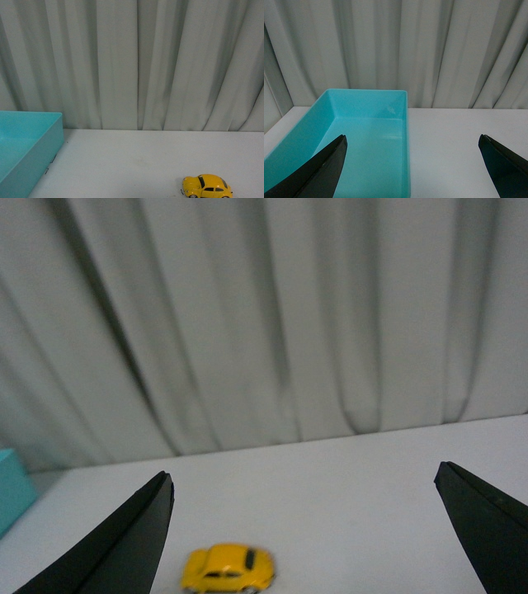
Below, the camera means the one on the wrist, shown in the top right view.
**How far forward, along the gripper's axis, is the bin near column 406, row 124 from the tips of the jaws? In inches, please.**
8.1 in in the pointing direction.

